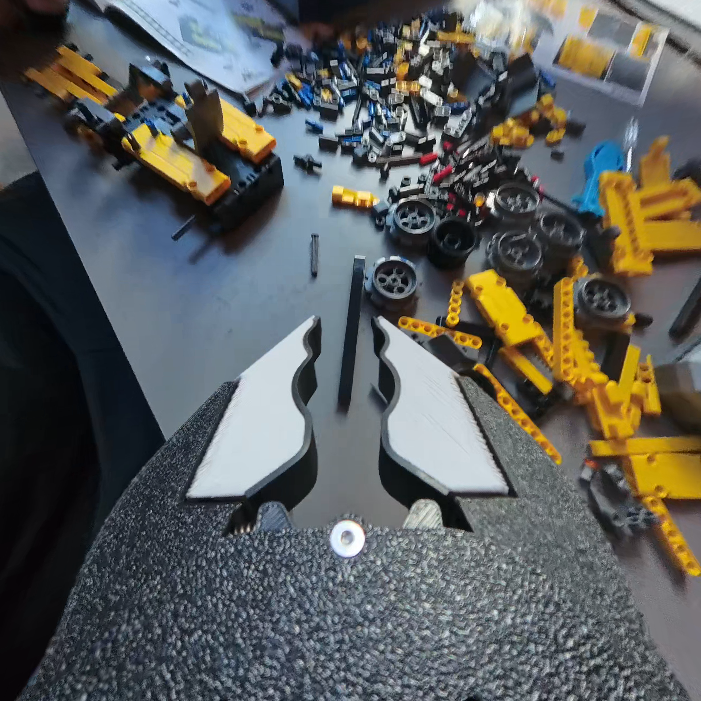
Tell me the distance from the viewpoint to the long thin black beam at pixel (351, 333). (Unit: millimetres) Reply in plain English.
The long thin black beam at pixel (351, 333) lies at roughly 192 millimetres from the camera.
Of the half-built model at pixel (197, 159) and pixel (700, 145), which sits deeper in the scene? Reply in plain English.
From the camera's viewpoint, the farther of the half-built model at pixel (197, 159) and pixel (700, 145) is pixel (700, 145).
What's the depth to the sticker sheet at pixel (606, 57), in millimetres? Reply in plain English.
The range from the camera to the sticker sheet at pixel (606, 57) is 295 millimetres.
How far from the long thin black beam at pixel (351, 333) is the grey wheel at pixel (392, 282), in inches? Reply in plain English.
From the grey wheel at pixel (392, 282) to the long thin black beam at pixel (351, 333) it is 1.9 inches.
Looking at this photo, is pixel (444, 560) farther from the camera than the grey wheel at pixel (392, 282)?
no
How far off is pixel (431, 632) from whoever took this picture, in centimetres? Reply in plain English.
From the lens, pixel (431, 632) is about 4.1 centimetres away.
